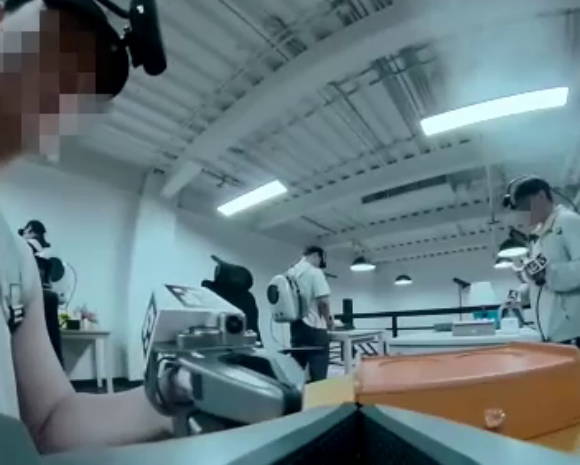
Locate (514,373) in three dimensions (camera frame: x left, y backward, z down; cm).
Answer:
(-18.9, -13.2, 11.7)

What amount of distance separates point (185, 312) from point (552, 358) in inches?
14.15

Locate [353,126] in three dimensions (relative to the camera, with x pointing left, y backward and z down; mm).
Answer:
(-654, -2723, -1215)

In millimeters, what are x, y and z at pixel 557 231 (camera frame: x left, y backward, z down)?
(-1083, -661, -68)

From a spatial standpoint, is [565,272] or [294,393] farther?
[565,272]

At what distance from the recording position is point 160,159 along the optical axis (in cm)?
348.1

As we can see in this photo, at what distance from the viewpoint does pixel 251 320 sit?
1.509 metres

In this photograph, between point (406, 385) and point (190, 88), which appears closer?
point (406, 385)

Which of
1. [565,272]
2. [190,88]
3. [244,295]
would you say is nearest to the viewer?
[565,272]

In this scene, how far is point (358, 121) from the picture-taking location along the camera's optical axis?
2.646 metres

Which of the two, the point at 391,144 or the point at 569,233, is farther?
the point at 391,144

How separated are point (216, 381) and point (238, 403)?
0.062 ft

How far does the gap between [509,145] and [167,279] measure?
186.56 inches

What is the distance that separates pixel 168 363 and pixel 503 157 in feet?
10.662

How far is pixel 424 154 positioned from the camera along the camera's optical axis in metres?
2.816

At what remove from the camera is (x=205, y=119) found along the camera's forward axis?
2805 millimetres

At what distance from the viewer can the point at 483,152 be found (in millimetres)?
2297

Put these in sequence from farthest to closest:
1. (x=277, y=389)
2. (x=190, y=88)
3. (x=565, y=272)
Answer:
(x=190, y=88) → (x=565, y=272) → (x=277, y=389)

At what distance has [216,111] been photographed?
8.824ft

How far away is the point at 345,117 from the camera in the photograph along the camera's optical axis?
2.632m

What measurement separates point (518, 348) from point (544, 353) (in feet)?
0.159

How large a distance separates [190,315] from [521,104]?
7.502 feet

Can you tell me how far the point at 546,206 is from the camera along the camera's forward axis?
2.531 feet
